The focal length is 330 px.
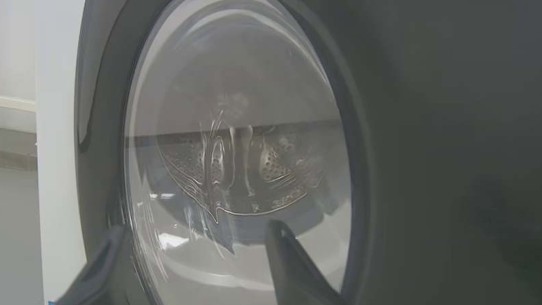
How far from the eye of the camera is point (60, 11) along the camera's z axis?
347 millimetres

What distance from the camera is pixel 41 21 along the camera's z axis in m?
0.346

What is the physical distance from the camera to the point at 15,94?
104.8 cm

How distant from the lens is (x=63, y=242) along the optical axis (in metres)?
0.435

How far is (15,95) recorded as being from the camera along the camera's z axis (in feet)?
3.444

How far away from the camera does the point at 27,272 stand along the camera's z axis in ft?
2.124

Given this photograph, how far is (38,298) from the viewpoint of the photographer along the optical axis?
592 millimetres

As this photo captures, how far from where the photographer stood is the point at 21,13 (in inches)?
37.68

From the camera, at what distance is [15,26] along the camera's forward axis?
0.969 meters
